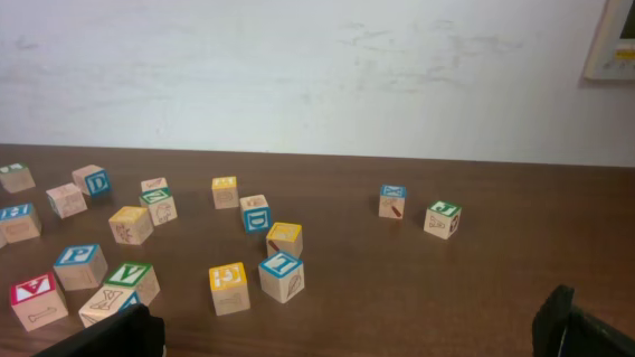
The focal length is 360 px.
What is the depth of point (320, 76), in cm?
57.9
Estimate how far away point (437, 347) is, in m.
0.294
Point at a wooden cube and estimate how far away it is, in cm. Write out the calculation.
Location: (38, 306)
Edges: (29, 280), (46, 323)
Apparent size = √((46 − 29)² + (323 − 280)²) = 46 px
Physical size ≈ 4.1 cm
Depth = focal length × physical size ÷ apparent size = 360 × 4.1 ÷ 46 = 32.1 cm
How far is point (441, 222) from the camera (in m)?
0.422
